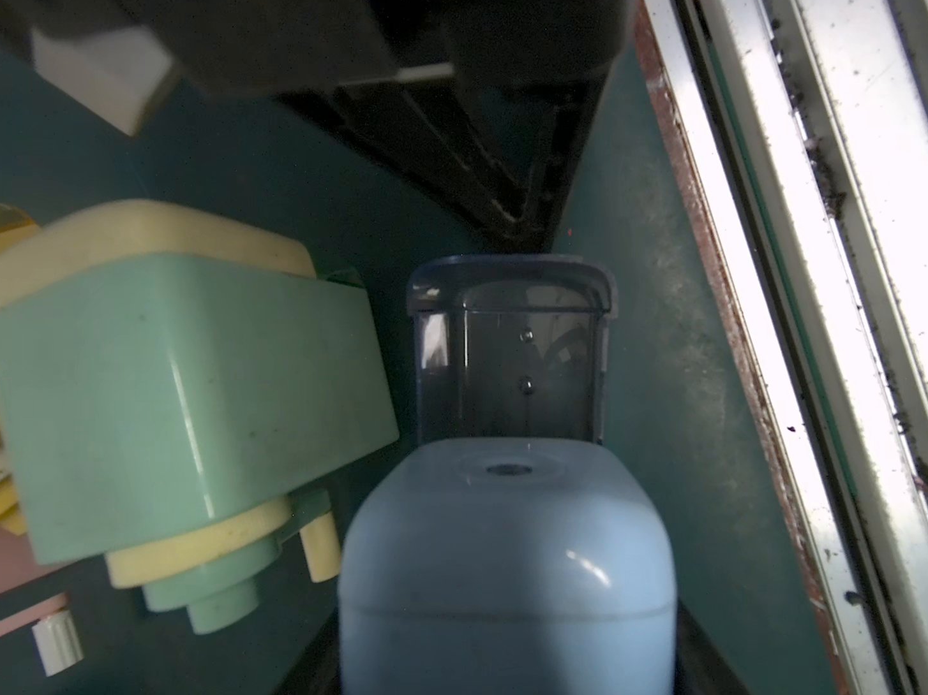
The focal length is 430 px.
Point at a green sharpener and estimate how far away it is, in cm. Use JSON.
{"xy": [176, 389], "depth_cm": 7.7}
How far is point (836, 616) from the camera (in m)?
0.135
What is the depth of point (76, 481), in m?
0.079
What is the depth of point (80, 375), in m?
0.079
